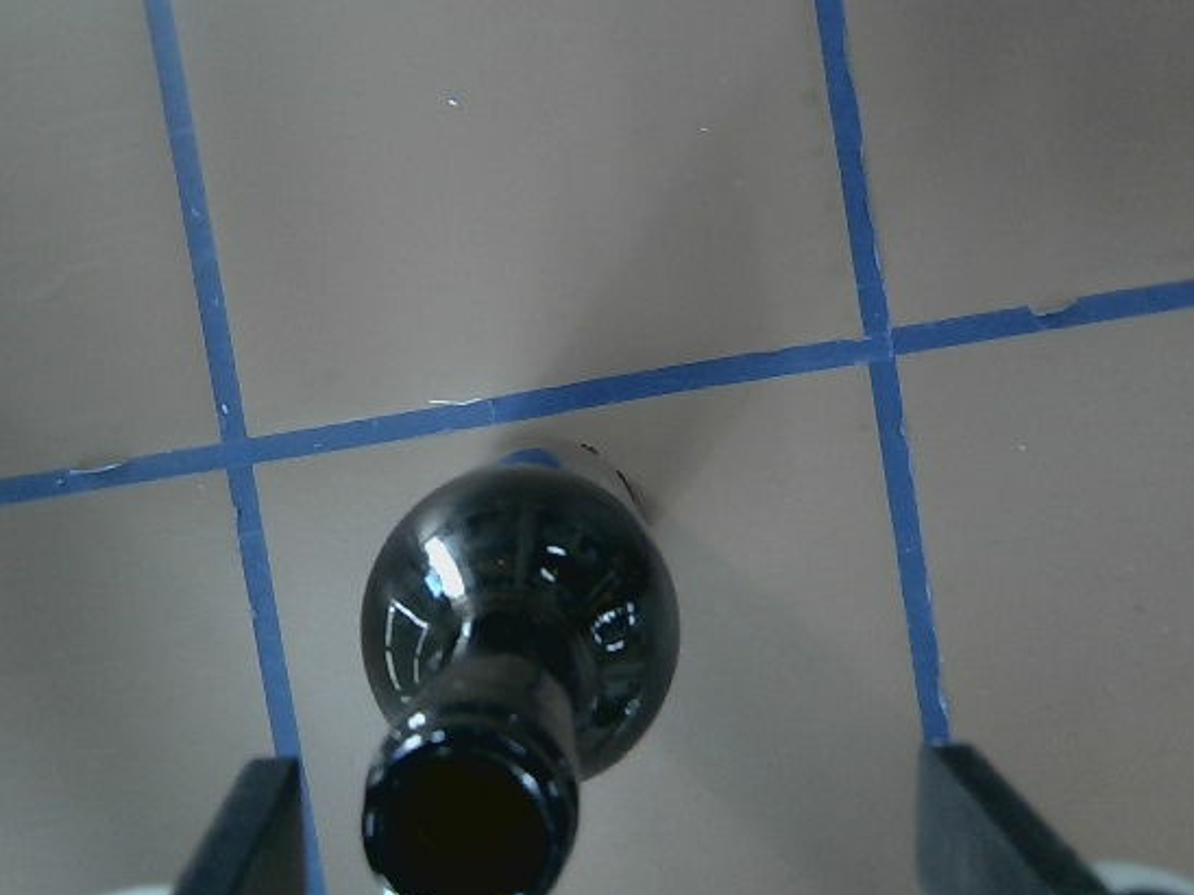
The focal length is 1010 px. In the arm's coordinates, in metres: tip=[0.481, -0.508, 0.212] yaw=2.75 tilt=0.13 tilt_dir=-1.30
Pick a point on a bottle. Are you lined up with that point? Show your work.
Bottle: at (519, 608)
Spot straight below the gripper: (606, 696)
Error right in the image ≈ -0.017 m
Error up in the image ≈ 0.019 m
Image right, in the arm's axes = (cos(yaw), sin(yaw)) = (cos(2.75), sin(2.75)) = (-0.924, 0.382)
Image up, in the arm's axes = (-sin(yaw), cos(yaw)) = (-0.382, -0.924)
Move = error right × image right + error up × image up = -0.017 × (-0.924, 0.382) + 0.019 × (-0.382, -0.924) = (0.008, -0.024) m
Target = tip + move = (0.481, -0.508) + (0.008, -0.024) = (0.489, -0.532) m
Distance to move = √(0.008² + (-0.024)²) = 0.025 m
Lined up (within 0.02 m)? 0.025 ≥ 0.02, so no
